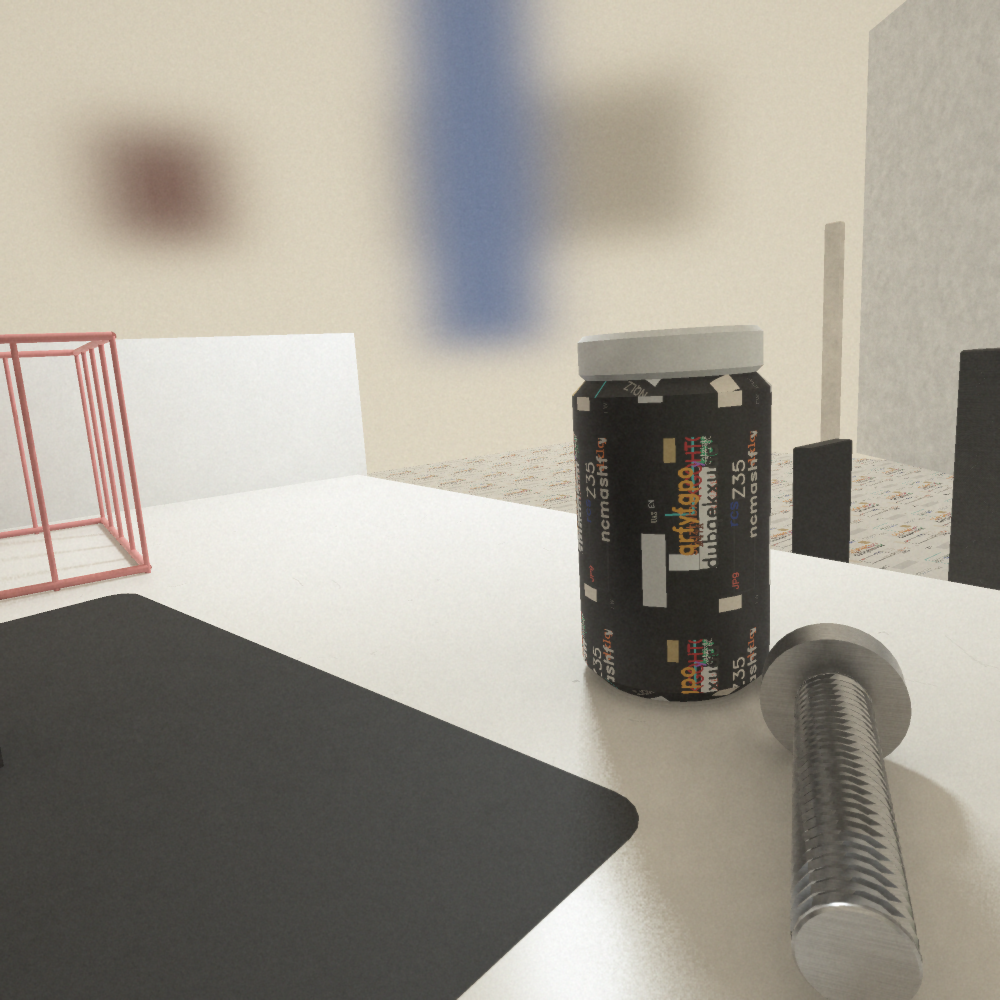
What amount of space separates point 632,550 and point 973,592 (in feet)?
0.662

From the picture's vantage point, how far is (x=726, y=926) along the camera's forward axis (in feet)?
0.496

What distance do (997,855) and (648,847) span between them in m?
0.078

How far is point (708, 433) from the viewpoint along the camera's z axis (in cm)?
22.6

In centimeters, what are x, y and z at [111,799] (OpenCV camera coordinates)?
(-11.2, 8.6, 21.1)

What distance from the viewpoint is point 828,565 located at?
39.1 cm

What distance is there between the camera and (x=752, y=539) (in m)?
0.239

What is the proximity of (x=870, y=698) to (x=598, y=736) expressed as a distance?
79mm

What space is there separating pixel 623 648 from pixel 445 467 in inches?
199.00

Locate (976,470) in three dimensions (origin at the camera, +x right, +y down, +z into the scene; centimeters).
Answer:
(101.4, -6.3, 156.0)

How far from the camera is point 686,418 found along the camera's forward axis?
0.225 metres

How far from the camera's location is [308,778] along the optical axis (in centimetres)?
21.6

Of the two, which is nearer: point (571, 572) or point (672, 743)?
point (672, 743)

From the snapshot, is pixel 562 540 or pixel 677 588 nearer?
pixel 677 588

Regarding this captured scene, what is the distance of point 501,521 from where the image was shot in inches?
21.55

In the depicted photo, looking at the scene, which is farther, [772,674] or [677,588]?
[677,588]

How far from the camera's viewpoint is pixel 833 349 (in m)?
2.531
